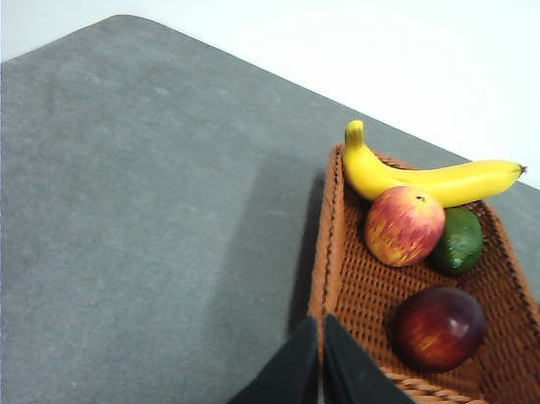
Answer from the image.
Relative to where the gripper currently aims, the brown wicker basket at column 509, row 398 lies 138 mm right and 168 mm down.
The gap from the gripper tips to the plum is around 208 mm.
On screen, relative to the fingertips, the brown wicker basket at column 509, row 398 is lower.
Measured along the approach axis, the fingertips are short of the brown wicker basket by 159 mm.
